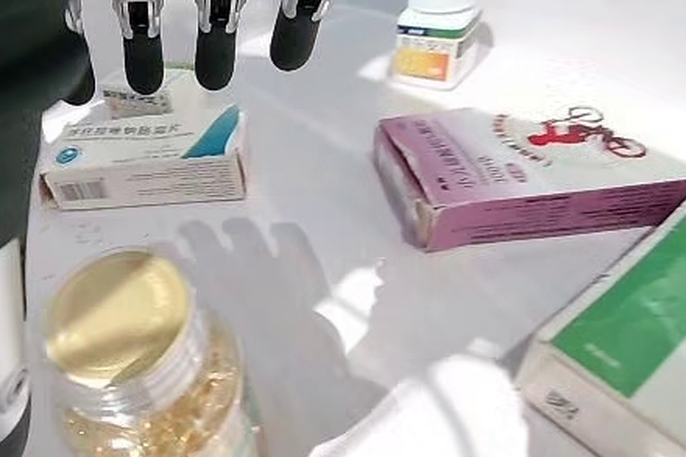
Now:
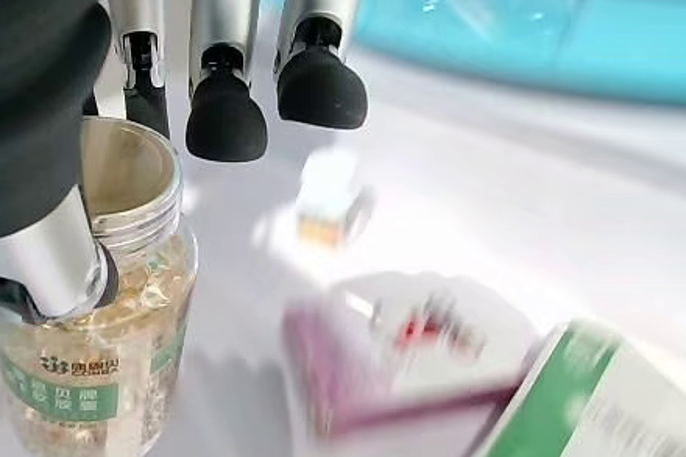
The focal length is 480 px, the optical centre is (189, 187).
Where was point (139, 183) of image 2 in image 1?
moved
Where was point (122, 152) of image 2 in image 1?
moved
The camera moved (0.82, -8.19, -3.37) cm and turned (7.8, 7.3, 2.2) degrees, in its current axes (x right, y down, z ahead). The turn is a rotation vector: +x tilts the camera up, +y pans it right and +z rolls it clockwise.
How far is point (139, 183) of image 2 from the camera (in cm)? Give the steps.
Match in image 1: it moved, so can't triangulate
Estimated depth ≈ 11.2 cm
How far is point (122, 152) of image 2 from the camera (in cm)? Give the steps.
Match in image 1: it moved, so can't triangulate
Estimated depth ≈ 11.4 cm
